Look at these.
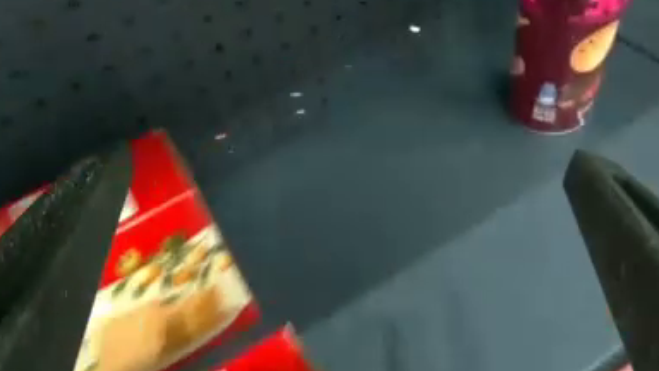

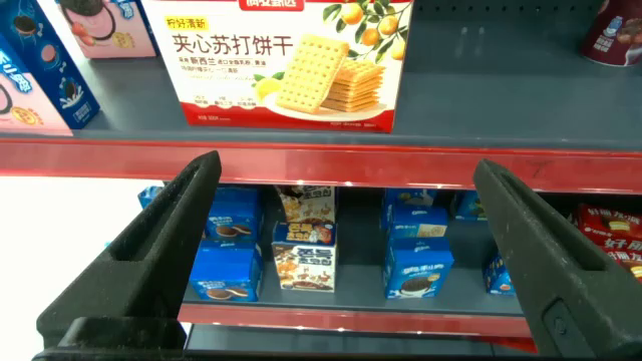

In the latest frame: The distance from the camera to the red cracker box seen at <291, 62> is 26.1 cm.
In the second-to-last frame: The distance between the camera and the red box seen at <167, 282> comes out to 27.2 cm.
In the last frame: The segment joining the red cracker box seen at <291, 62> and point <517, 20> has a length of 40.5 cm.
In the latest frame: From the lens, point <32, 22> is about 27.7 cm away.
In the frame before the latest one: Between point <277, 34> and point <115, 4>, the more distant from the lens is point <277, 34>.
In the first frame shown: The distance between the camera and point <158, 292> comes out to 27.4 cm.
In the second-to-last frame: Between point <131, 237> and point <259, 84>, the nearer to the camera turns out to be point <131, 237>.
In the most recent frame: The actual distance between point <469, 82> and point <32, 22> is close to 41.7 cm.
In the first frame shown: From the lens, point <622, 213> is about 10.8 cm away.
